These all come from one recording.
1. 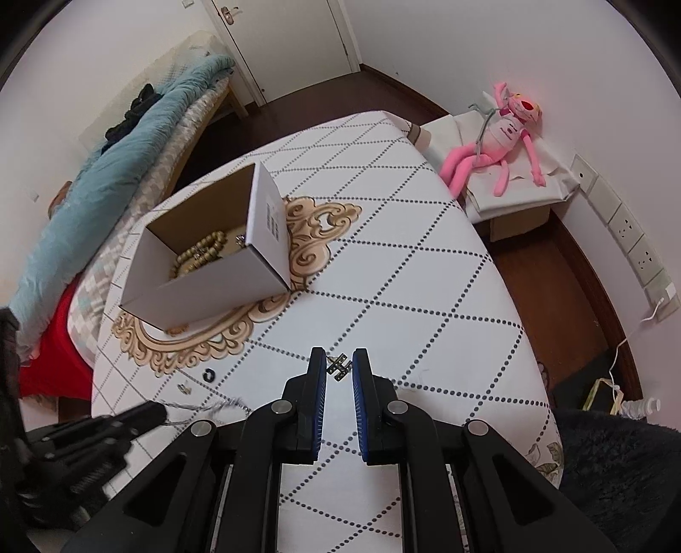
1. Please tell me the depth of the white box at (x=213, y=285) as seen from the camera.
20.7 cm
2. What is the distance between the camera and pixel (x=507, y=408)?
14.2 cm
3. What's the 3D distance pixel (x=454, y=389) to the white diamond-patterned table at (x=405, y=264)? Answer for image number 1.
11.0 cm
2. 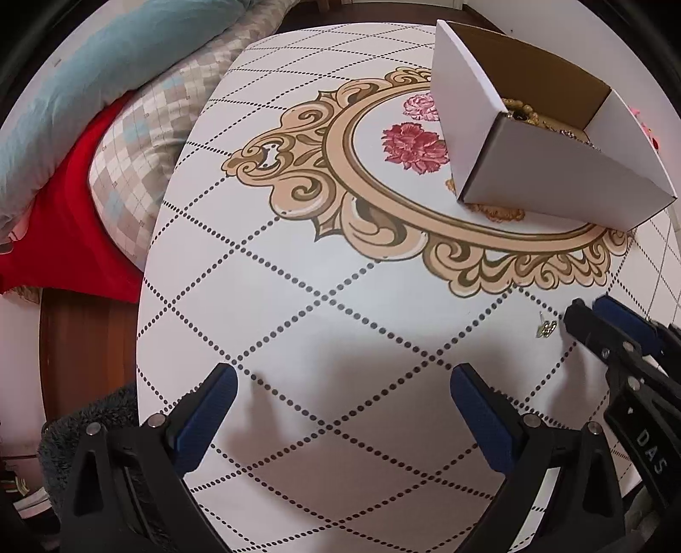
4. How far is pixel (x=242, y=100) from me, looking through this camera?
18.5 cm
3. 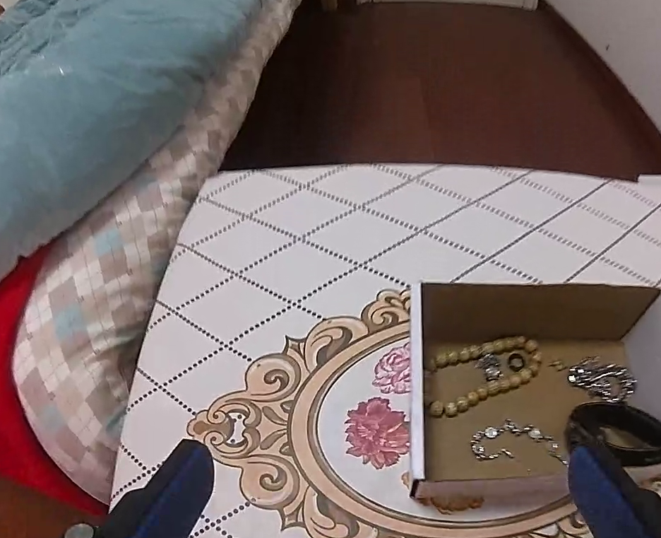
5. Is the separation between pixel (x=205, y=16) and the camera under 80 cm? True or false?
true
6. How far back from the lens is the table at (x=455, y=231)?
37.0 cm
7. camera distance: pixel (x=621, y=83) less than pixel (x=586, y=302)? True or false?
false
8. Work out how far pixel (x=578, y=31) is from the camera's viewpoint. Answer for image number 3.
147.4 cm
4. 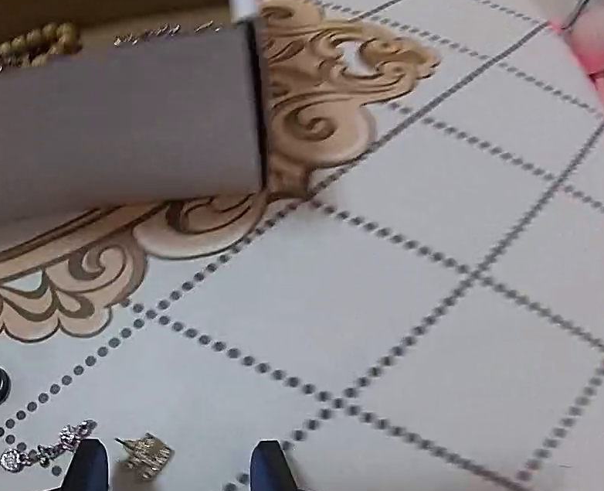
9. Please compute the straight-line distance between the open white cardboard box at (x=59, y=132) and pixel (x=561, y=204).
17.8 cm
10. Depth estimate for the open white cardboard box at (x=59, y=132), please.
12.0 cm
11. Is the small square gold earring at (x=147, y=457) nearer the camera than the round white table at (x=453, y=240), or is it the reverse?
the small square gold earring
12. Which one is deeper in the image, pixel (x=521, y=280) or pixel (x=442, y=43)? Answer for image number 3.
pixel (x=442, y=43)
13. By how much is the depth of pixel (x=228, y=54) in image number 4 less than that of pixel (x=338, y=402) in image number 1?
7.2 cm
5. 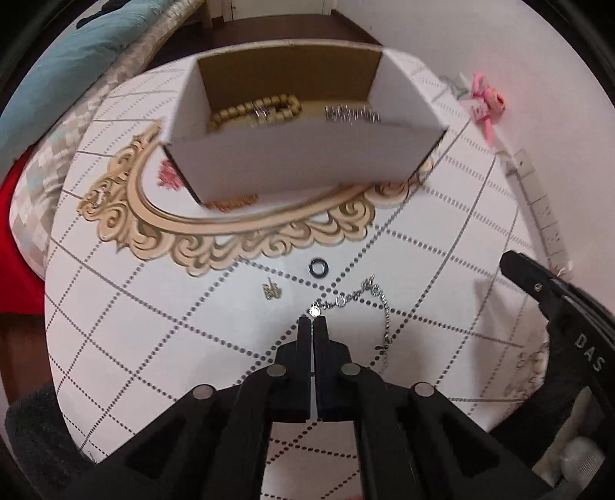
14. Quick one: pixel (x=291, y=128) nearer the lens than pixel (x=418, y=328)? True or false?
true
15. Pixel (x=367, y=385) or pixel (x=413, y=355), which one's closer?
pixel (x=367, y=385)
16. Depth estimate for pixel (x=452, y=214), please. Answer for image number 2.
13.7 cm
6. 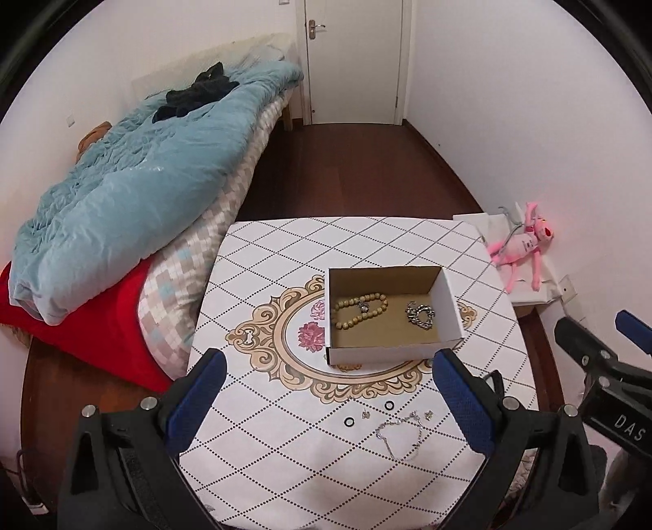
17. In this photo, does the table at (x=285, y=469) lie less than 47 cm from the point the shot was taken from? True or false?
true
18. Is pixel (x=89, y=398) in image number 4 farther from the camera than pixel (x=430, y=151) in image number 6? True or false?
false
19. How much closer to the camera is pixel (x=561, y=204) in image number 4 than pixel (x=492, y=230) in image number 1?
39.6 cm
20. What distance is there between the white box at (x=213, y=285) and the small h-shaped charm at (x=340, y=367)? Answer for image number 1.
12.5 cm
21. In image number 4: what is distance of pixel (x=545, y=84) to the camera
20.2 cm
